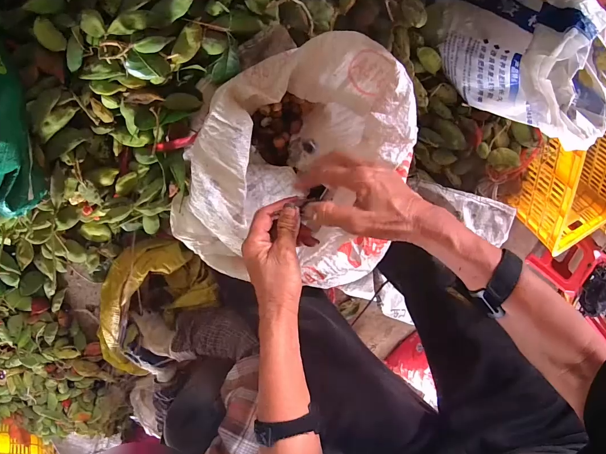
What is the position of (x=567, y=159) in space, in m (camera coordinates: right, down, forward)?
(0.680, -0.202, 0.700)

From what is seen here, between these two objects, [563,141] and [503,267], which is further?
[563,141]

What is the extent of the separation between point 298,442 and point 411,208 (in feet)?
0.830

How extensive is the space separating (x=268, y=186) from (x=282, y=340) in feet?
0.812

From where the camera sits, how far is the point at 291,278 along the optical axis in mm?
351

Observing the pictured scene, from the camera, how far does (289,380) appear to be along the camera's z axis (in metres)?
0.326

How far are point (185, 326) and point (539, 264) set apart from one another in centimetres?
160.3

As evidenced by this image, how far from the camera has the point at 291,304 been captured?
347 millimetres

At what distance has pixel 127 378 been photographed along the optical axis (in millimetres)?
1043

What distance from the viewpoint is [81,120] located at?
0.499 metres

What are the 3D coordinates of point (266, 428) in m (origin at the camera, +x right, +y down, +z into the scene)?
(-0.032, 0.192, 0.293)

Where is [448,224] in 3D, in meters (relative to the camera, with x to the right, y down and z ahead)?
(0.135, -0.005, 0.305)

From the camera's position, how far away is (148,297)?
2.746 ft

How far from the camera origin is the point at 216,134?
1.392 ft

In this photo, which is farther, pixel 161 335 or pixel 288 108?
pixel 161 335

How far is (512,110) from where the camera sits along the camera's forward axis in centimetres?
55.6

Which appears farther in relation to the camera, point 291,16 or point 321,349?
point 291,16

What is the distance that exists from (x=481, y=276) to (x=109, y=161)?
2.046ft

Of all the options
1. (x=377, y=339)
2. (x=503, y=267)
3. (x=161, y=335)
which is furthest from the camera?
(x=377, y=339)

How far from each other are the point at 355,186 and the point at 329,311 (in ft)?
0.870

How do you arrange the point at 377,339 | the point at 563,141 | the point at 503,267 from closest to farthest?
the point at 503,267 → the point at 563,141 → the point at 377,339

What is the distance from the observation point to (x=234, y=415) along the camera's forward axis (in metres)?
0.530

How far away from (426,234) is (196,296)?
62.2 centimetres
